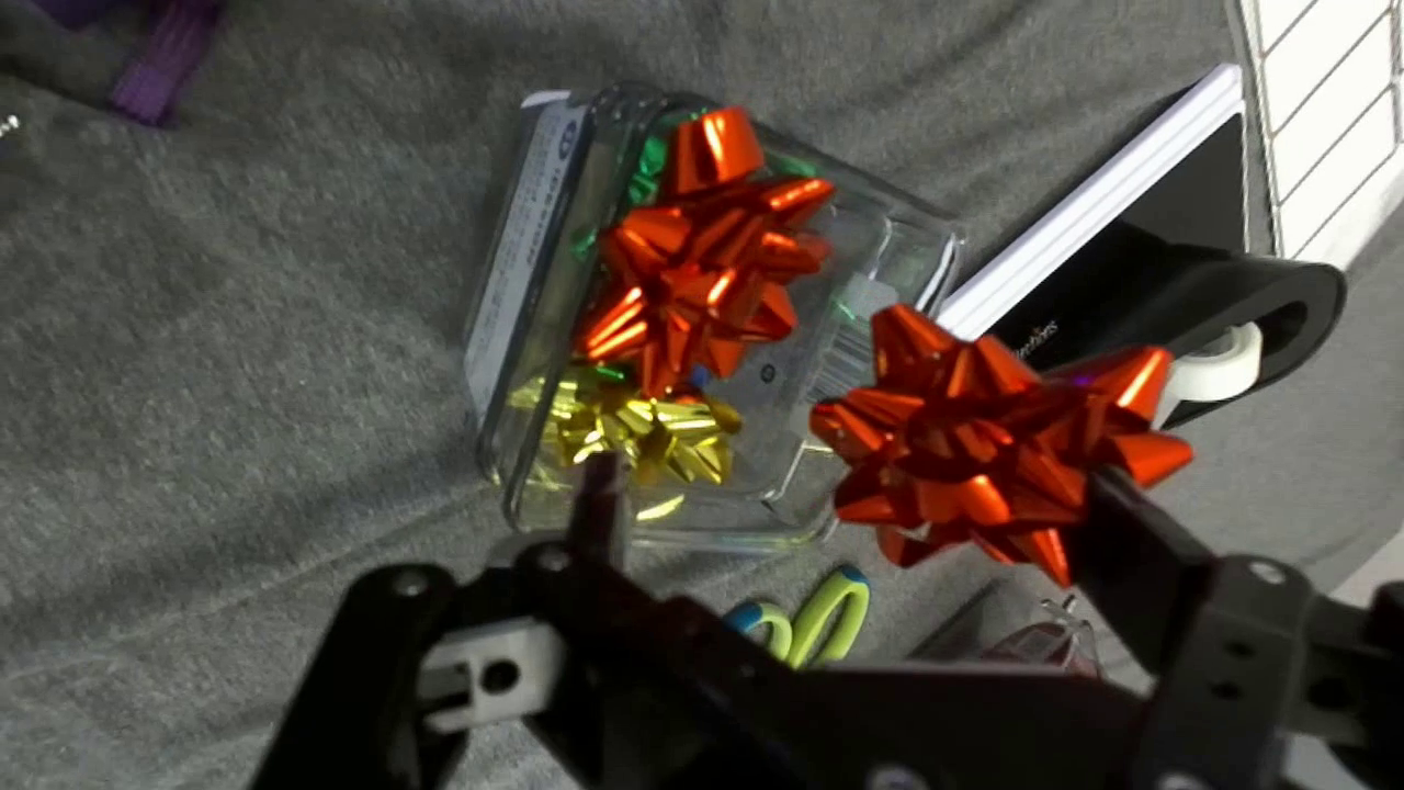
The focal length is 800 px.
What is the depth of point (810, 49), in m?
0.279
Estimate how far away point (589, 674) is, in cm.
9.9
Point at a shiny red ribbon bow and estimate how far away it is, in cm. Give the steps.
Position in the image: (704, 250)
Edges: (630, 211), (795, 325)
Apparent size = √((795 - 630)² + (325 - 211)²) = 201 px
Physical size ≈ 4.4 cm
Distance from the camera = focal length · physical size / apparent size = 800 · 4.4 / 201 = 17.5 cm
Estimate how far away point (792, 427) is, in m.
0.219
